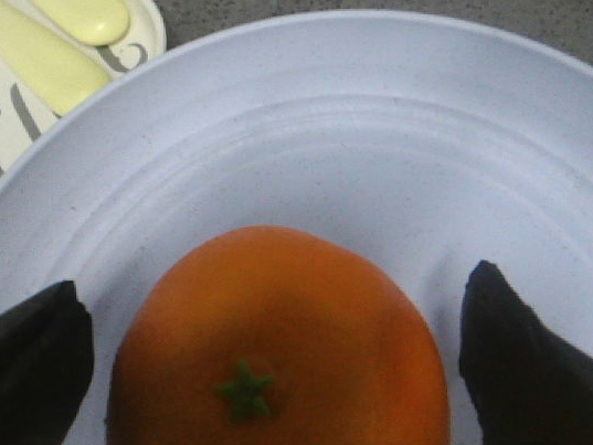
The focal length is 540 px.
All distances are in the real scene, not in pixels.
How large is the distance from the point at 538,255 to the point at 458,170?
1.34 inches

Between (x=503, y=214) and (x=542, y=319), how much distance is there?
0.105ft

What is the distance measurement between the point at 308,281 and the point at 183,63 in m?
0.088

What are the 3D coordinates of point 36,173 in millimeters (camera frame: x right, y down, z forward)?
(-73, -14, 151)

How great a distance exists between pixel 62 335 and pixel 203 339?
24 mm

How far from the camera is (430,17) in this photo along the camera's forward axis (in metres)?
0.161

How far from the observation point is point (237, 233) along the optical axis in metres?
0.119

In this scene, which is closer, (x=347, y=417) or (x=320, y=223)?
(x=347, y=417)

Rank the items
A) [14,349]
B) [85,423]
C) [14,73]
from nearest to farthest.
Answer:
[14,349] < [85,423] < [14,73]

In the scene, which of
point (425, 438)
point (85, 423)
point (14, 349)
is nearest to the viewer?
point (14, 349)

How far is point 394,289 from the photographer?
0.117 metres

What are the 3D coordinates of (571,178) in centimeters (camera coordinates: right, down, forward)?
(8.1, -1.3, 16.2)

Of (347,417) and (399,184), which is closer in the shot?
(347,417)

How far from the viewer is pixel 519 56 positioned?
15.9cm

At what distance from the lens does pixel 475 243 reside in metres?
0.165

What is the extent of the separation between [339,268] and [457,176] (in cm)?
7.6

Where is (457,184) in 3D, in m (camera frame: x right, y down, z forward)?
(0.050, -0.012, 0.169)

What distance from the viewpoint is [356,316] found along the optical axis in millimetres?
104

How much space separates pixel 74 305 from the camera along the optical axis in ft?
0.313

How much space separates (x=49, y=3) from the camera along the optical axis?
199 millimetres

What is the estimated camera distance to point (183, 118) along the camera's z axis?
6.60 inches

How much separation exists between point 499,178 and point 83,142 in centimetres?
12.5
